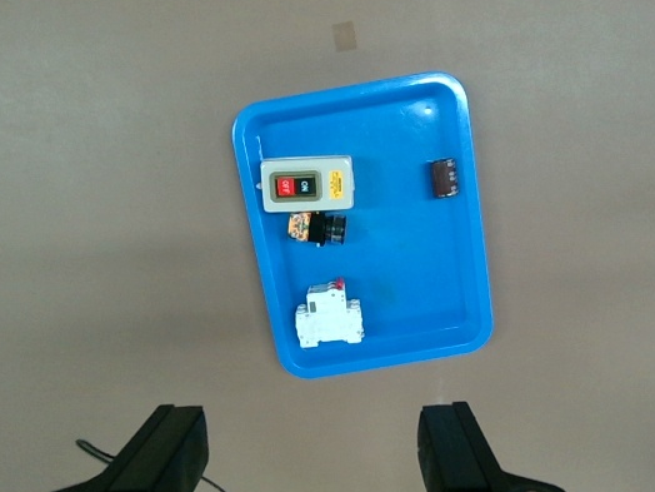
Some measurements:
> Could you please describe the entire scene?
A blue rectangular tray with rounded corners lies slightly tilted on a plain brownish-grey surface. Inside it are a grey switch box with red and black buttons, a black cylindrical part with an orange-patterned end, a white component with a red part on top, and a small dark brown cylinder. Two black gripper fingers and a thin dark cable are visible near the bottom of the view.
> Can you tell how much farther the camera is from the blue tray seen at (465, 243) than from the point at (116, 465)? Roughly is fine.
about 429 millimeters
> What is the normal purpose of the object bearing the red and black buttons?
It is a switch normally used to turn electrical equipment on and off.
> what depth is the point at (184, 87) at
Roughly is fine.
about 562 millimeters
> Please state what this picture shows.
The picture shows a blue tray holding several electrical components on a plain brownish-grey surface, with two black gripper fingers at the bottom edge.
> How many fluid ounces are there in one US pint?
16 US fluid ounces
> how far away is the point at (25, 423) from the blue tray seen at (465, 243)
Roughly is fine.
about 624 millimeters
